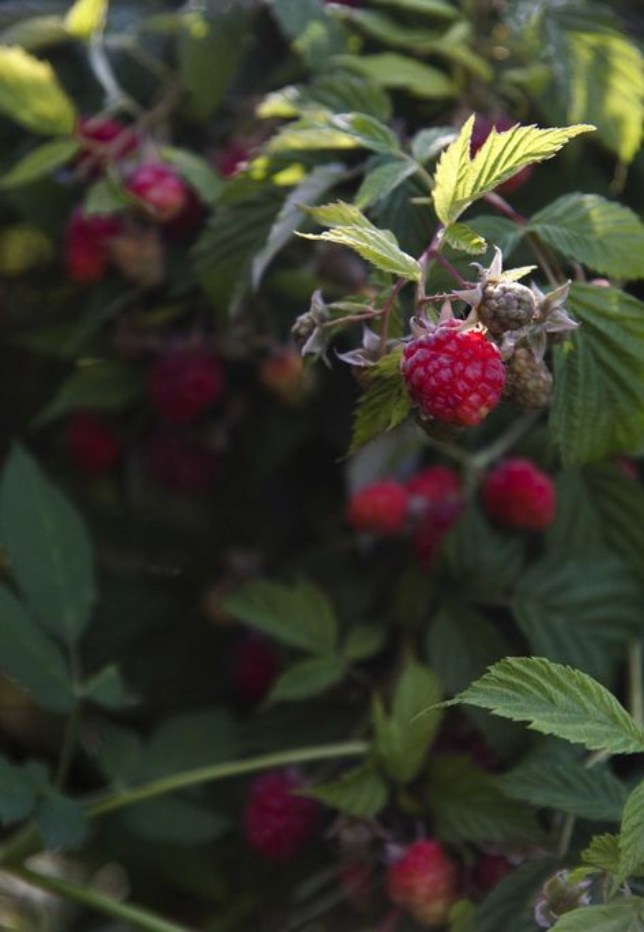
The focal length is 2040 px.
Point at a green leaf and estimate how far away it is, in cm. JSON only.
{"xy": [490, 162], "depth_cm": 36.9}
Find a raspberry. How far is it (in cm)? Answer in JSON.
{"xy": [454, 375], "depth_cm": 34.9}
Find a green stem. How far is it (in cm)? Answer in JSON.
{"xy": [226, 771], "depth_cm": 47.6}
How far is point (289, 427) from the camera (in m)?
0.585
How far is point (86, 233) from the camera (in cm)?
53.8
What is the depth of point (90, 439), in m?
0.598
